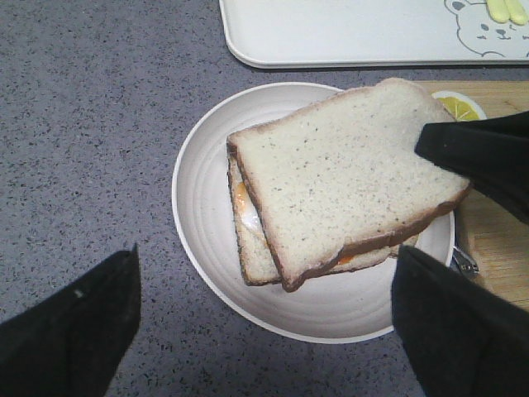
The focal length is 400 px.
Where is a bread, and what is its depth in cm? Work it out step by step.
Position in the image: (347, 174)
Edges: (326, 100), (385, 246)
Apparent size = sqrt((385 - 326)^2 + (246 - 100)^2) = 157 px
True size: about 10.0 cm
Distance from the camera = focal length * true size / apparent size = 400 * 10.0 / 157 = 25.5 cm
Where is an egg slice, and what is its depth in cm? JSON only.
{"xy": [246, 210], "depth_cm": 27.1}
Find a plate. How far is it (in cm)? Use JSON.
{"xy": [207, 215], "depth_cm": 28.7}
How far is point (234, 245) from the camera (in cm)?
28.1
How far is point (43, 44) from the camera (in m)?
0.34
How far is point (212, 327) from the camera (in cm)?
25.5
